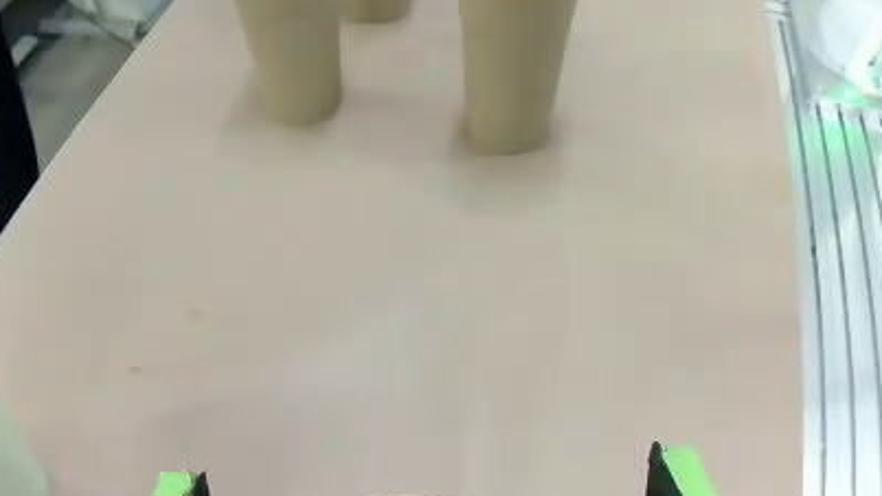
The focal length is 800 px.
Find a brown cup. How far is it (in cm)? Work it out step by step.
Position in the image: (516, 71)
Opposite edges: (464, 40), (567, 40)
Apparent span = 567 - 464 = 103 px
Actual span ≈ 7.1 cm
Distance from the camera = focal length × actual span / apparent span = 800 × 7.1 / 103 = 55.1 cm
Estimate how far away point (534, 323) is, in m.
0.505
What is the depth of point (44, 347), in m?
0.518
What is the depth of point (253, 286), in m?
0.541
